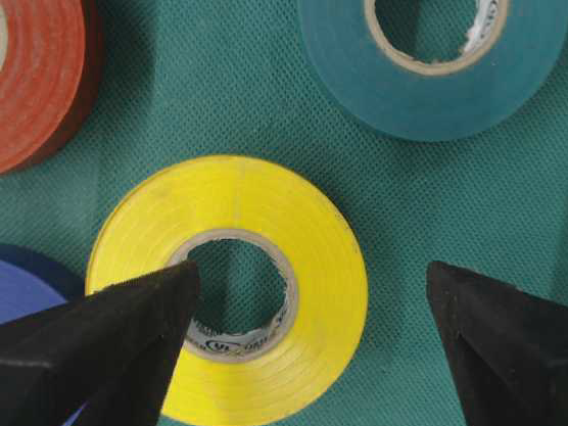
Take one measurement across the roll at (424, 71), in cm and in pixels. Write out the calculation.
True size ≈ 5.9 cm
Opposite edges: (316, 71), (550, 71)
Apparent size = 550 - 316 = 234 px
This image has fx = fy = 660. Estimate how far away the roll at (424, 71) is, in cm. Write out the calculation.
Depth = focal length * true size / apparent size = 660 * 5.9 / 234 = 16.6 cm
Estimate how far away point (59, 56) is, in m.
0.163
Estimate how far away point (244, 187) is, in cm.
16.9
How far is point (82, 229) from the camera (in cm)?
18.6
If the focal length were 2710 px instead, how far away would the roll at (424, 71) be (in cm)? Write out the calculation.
Depth = focal length * true size / apparent size = 2710 * 5.9 / 234 = 68.3 cm
